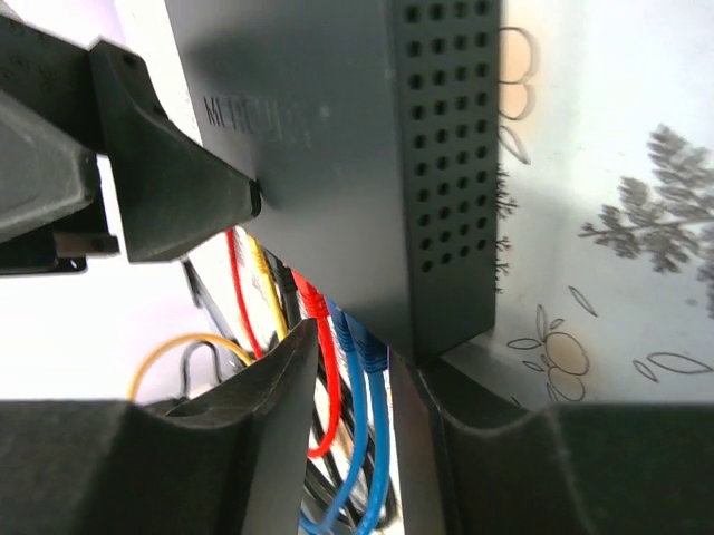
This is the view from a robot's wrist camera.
(1) I'm trying to figure out if pixel x=480, y=323 or pixel x=573, y=158 is closer to the camera. Which?
Solution: Pretty sure it's pixel x=573, y=158.
(2) I'm trying to figure out if pixel x=289, y=173 or pixel x=681, y=187 is closer to the camera. Which?
Solution: Pretty sure it's pixel x=681, y=187.
(3) I'm trying to figure out if pixel x=365, y=229 or pixel x=421, y=94 is closer to the camera. Which?
Solution: Pretty sure it's pixel x=421, y=94.
(4) Pixel x=223, y=125 to pixel x=480, y=323, how far? Measure in m.
Solution: approx 0.121 m
